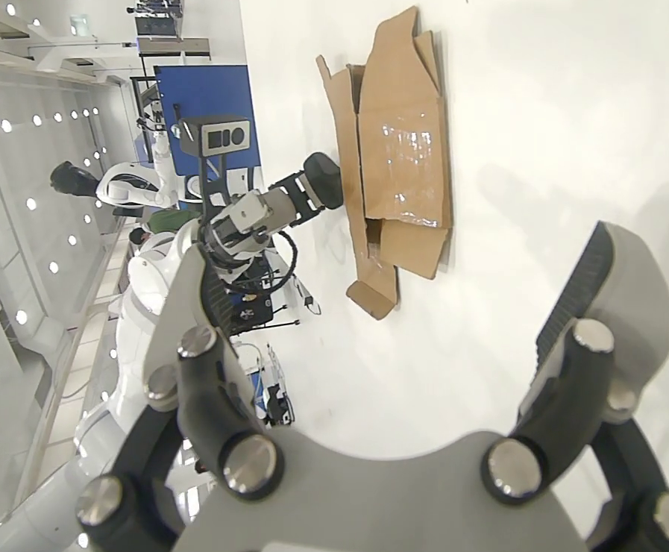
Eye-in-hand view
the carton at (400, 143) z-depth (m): 0.23
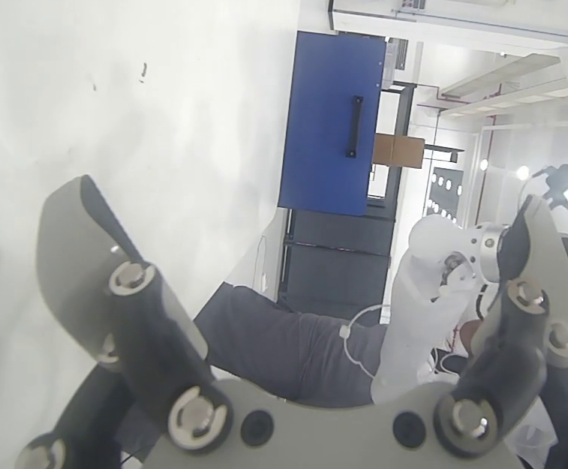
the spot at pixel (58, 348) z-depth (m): 0.18
